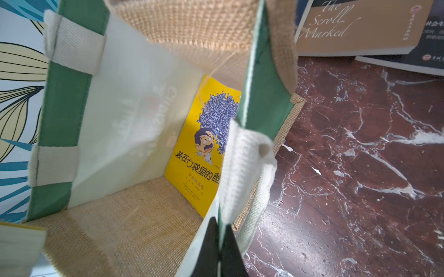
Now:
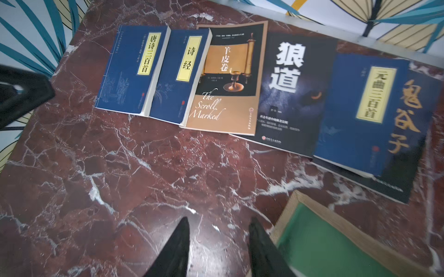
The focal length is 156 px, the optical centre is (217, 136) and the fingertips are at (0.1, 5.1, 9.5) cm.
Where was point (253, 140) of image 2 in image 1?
[399, 64]
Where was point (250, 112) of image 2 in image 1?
[413, 14]
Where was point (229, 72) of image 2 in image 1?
out of view
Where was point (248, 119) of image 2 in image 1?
[406, 25]
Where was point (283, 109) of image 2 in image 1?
out of view
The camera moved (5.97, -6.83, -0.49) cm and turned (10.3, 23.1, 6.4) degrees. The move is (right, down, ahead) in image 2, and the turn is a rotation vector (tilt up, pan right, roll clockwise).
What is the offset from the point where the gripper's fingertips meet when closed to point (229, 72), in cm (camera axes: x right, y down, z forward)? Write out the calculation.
In image 1: out of view, so can't triangulate
Estimated depth: about 30.2 cm
Right of the camera: about 2.3 cm
Down from the camera: about -11.5 cm
From the fingertips = (right, down, depth) - fingertips = (2.3, -11.5, 30.2) - (0.1, 5.1, 9.5) = (2.2, -16.6, 20.7) cm
Would the fingertips close on that exact spot? no
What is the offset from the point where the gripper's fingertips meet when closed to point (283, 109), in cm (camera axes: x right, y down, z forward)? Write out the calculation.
In image 1: out of view, so can't triangulate
Estimated depth: about 28.1 cm
Right of the camera: about 11.8 cm
Down from the camera: about -4.5 cm
From the fingertips = (right, down, depth) - fingertips = (11.8, -4.5, 28.1) - (0.1, 5.1, 9.5) = (11.7, -9.6, 18.6) cm
Would the fingertips close on that exact spot? no
